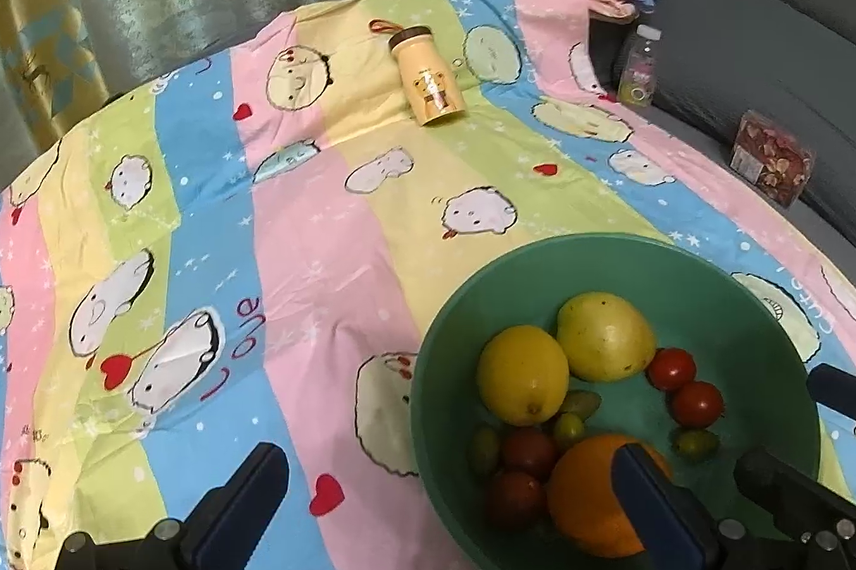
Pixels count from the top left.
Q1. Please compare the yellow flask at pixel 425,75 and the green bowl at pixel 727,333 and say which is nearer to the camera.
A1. The green bowl

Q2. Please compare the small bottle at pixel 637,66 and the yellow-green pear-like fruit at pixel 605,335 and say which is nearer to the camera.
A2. The yellow-green pear-like fruit

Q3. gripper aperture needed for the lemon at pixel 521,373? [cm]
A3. 5.2 centimeters

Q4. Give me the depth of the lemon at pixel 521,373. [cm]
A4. 20.1 centimeters

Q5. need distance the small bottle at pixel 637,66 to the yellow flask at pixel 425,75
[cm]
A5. 38.0 centimeters

